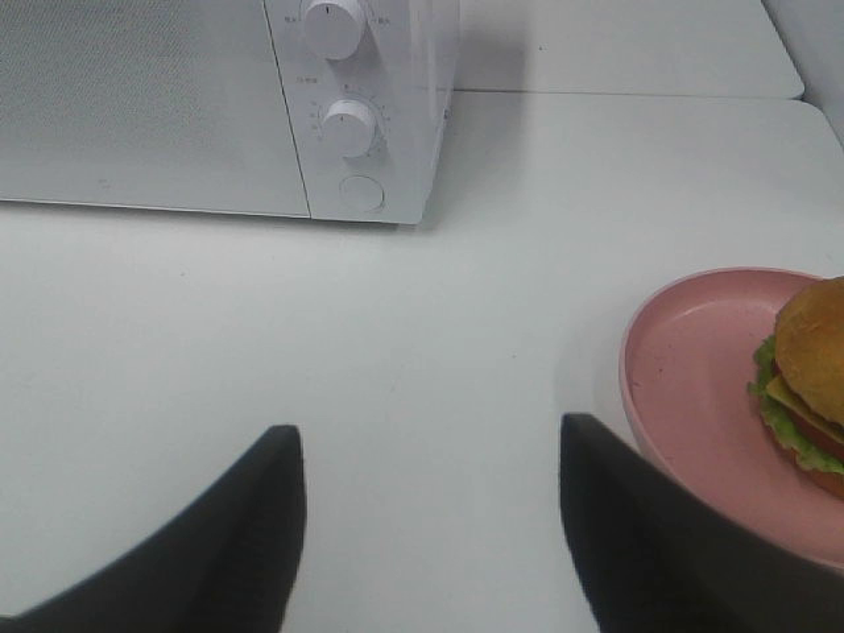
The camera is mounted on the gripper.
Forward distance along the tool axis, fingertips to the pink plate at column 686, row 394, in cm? 26.5
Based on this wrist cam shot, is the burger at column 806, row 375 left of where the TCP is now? no
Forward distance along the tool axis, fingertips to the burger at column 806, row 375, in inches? 7.8
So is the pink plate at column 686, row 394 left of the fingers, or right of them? right
